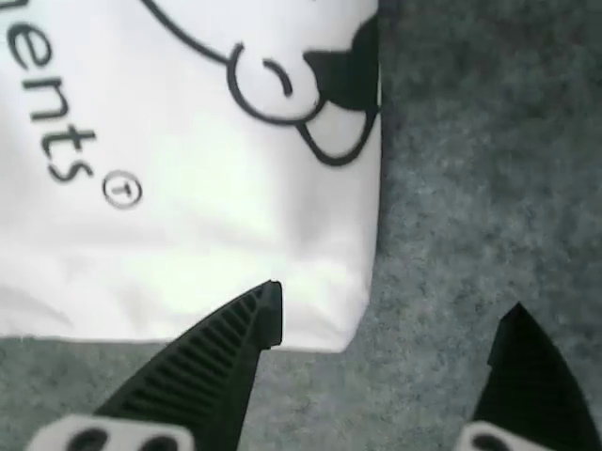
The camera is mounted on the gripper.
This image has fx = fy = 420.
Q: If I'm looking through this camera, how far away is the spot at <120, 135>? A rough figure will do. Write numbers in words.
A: Fourteen centimetres.
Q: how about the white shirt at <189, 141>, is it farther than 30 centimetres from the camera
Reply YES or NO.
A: NO.
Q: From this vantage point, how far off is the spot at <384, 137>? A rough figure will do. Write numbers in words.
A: Fifteen centimetres.
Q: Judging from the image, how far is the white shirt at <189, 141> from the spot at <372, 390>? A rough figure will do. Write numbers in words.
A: Fourteen centimetres.
